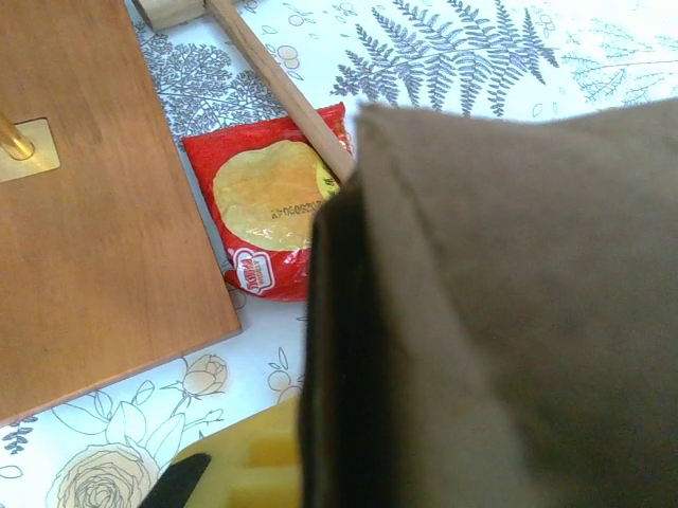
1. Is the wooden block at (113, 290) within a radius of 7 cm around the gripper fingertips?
no
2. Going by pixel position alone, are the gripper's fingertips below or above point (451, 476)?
In the shot, the gripper's fingertips are above point (451, 476).
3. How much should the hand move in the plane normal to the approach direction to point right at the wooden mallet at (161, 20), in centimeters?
Go 9.5 cm to the left and 8.8 cm up.
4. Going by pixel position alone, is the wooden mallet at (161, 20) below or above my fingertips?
In the picture, the wooden mallet at (161, 20) is above the fingertips.
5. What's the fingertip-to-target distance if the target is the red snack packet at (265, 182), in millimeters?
119 mm away.
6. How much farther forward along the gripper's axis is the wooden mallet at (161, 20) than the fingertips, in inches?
Looks like 6.7 in.
